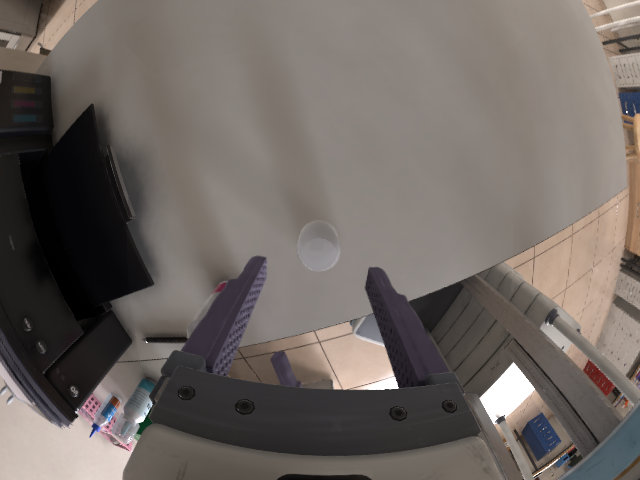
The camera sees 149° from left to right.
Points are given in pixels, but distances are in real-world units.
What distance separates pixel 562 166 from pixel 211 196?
1.443 ft

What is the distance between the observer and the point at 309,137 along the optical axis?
207mm

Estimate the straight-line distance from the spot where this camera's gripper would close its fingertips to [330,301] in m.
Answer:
0.101

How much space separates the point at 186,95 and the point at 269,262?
192 mm

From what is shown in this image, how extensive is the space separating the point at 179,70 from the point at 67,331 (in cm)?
33.1

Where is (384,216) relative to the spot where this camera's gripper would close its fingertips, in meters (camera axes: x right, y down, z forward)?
(0.064, -0.045, 0.063)

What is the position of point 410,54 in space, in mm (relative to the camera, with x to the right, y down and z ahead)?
(88, -180, 180)

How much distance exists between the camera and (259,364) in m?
1.244

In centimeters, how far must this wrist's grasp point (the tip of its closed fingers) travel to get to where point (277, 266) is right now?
8.8

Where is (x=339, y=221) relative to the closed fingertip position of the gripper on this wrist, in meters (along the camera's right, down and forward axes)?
(0.020, -0.040, 0.064)

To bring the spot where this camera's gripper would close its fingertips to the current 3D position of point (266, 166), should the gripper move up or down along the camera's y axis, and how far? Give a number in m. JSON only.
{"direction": "up", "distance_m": 0.090}

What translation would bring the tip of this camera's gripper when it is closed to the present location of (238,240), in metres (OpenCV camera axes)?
(-0.079, -0.022, 0.069)

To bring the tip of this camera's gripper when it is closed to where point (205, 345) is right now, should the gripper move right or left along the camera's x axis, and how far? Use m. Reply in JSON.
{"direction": "left", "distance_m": 0.039}

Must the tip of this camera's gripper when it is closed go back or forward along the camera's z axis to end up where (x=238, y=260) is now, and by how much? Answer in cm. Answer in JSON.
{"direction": "forward", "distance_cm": 7.5}

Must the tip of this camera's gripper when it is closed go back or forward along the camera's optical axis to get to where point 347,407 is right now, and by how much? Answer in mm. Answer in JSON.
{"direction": "back", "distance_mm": 117}

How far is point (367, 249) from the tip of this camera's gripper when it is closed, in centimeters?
8.9

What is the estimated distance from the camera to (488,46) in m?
0.168

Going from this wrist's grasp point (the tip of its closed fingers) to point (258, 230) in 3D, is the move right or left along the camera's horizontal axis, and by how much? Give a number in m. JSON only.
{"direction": "left", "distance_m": 0.057}

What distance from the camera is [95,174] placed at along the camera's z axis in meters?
0.186

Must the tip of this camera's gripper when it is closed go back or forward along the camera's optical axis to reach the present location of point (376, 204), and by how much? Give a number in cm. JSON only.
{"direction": "forward", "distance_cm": 5.9}
